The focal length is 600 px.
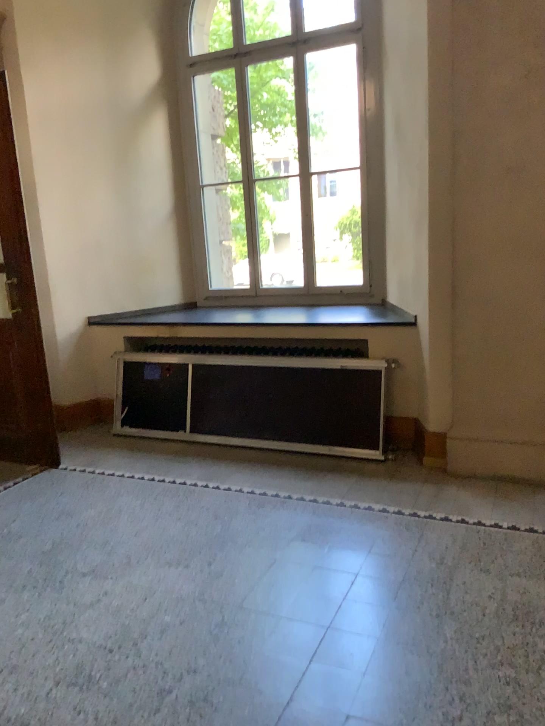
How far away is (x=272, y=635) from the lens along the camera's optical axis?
2.32 meters

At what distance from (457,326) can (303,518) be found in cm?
146

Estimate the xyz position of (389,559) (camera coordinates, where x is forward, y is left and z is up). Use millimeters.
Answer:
(2805, -550, -953)

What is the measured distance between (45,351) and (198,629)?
317 centimetres

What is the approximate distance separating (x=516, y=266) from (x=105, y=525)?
2.69 meters

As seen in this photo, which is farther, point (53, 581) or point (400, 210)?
point (400, 210)

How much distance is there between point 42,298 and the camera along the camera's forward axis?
14.6 ft

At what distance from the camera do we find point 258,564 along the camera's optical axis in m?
2.83

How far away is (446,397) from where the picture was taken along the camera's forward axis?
3.71 meters

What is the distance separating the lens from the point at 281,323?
450cm

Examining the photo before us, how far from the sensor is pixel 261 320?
4.61 meters

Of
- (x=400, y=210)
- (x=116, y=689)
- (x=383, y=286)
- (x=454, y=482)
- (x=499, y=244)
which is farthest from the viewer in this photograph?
(x=383, y=286)

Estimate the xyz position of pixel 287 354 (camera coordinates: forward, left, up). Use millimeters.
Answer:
(4543, -117, 4)

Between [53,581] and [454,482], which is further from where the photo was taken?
[454,482]

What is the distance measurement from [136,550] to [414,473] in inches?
70.2

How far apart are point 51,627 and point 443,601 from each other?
62.9 inches

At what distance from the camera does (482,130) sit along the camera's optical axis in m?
3.27

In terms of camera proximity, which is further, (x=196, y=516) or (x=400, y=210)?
(x=400, y=210)

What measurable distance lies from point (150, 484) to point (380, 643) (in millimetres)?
2048

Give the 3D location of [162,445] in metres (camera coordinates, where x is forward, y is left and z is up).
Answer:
(4.64, 0.85, -0.70)

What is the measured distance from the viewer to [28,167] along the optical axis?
4098 millimetres

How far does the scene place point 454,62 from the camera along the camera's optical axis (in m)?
3.26

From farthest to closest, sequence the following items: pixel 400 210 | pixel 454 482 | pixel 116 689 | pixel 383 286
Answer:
pixel 383 286 > pixel 400 210 > pixel 454 482 > pixel 116 689
